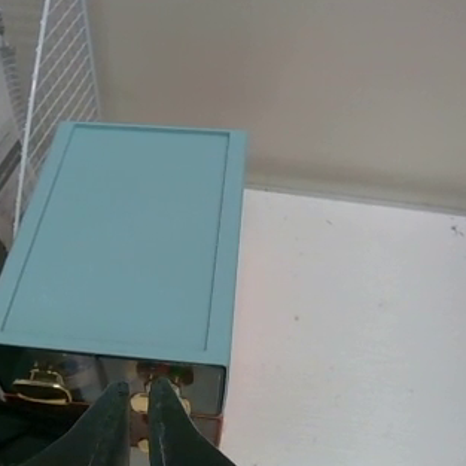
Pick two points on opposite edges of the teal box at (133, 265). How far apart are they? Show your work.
Actual size: about 15.9 cm
Edges: (9, 256), (235, 274)
Size in pixels = sqrt((235 - 9)^2 + (274 - 256)^2) = 227 px
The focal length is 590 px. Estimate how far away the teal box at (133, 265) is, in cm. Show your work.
Distance = focal length * actual size / size in pixels = 590 * 15.9 / 227 = 41.3 cm
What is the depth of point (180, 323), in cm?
38.0
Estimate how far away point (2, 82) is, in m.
0.510
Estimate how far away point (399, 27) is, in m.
0.514
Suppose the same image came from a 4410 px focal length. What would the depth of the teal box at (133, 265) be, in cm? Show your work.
Distance = focal length * actual size / size in pixels = 4410 * 15.9 / 227 = 308.9 cm
